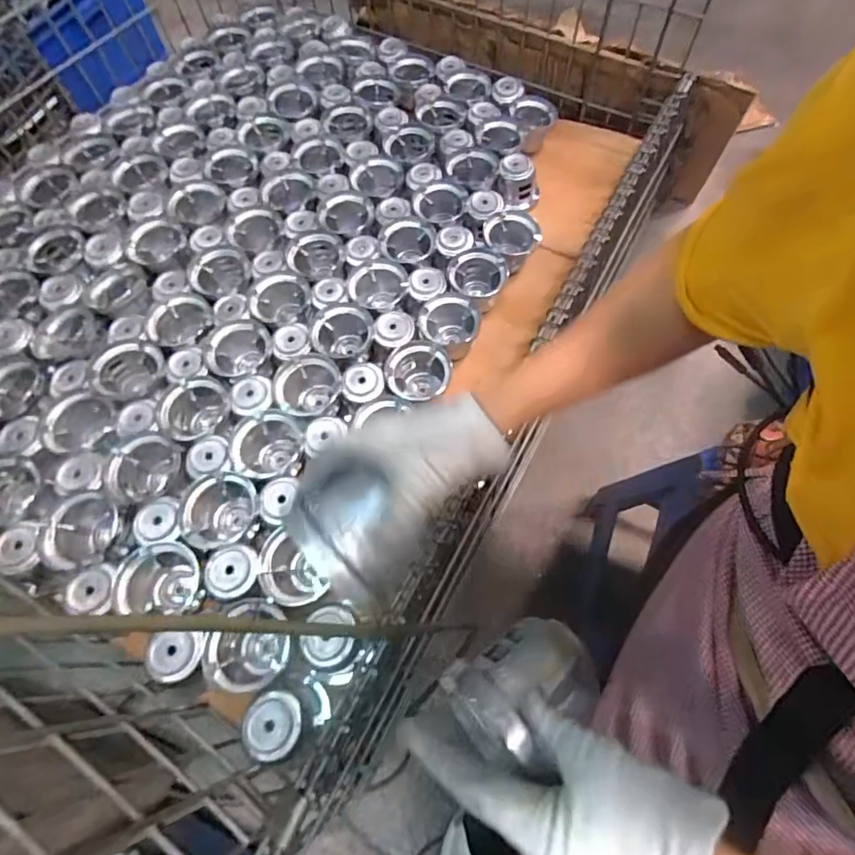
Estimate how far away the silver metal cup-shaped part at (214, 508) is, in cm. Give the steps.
Edges: (180, 513), (258, 512)
True span ≈ 10.1 cm
Span in pixels = sqrt((258 - 180)^2 + (513 - 512)^2) = 78 px
Focal length ≈ 530 px
Distance from the camera = focal length * true span / span in pixels = 530 * 10.1 / 78 = 68.6 cm
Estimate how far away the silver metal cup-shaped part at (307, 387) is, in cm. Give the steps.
Edges: (273, 386), (341, 386)
True span ≈ 10.0 cm
Span in pixels = 341 - 273 = 68 px
Distance from the camera = focal length * true span / span in pixels = 530 * 10.0 / 68 = 77.9 cm
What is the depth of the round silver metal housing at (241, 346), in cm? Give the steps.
Edges: (204, 348), (269, 348)
True span ≈ 9.7 cm
Span in pixels = 269 - 204 = 65 px
Distance from the camera = focal length * true span / span in pixels = 530 * 9.7 / 65 = 79.1 cm
